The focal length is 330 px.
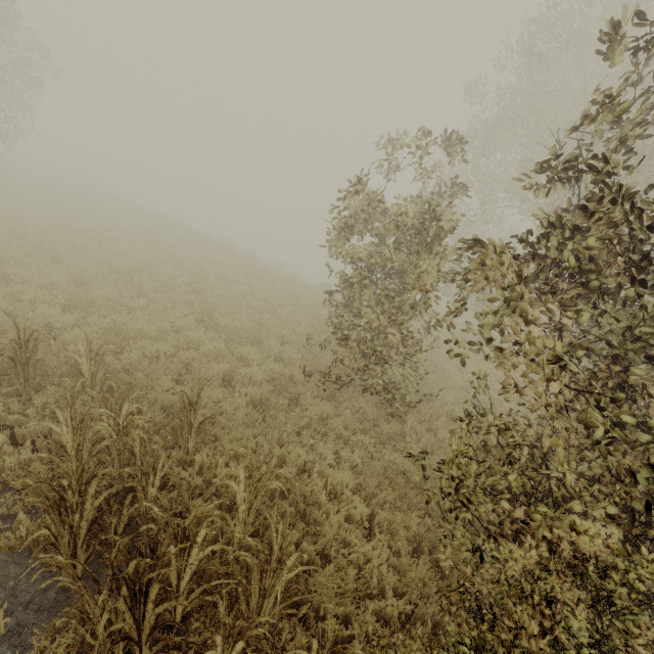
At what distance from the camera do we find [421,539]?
507 centimetres

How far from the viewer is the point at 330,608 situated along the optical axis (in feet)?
12.5

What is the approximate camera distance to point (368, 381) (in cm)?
667

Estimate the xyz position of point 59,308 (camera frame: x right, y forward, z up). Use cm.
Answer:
(-672, 823, 48)

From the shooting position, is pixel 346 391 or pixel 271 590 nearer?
pixel 271 590

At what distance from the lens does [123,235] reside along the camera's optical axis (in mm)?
15766

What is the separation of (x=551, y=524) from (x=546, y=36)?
61.0 feet

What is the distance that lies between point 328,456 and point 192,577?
316 centimetres

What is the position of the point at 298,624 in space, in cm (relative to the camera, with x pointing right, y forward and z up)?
(-32, 378, -344)

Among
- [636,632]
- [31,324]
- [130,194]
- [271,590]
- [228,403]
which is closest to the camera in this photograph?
[636,632]

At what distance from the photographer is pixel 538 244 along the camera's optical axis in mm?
2801

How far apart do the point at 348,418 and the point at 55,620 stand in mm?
5269

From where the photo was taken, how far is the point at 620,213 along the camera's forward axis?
2.17 meters

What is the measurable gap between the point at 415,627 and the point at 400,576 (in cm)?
55

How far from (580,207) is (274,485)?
4.16 meters

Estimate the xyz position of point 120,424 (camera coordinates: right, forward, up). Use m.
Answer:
(-2.89, 4.56, -1.36)

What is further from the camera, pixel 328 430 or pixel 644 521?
pixel 328 430

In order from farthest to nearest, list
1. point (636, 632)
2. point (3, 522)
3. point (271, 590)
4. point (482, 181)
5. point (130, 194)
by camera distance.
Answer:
point (130, 194) > point (482, 181) > point (3, 522) > point (271, 590) > point (636, 632)

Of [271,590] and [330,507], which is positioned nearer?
[271,590]

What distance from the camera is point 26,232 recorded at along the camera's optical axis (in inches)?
516

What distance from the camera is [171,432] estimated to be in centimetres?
588
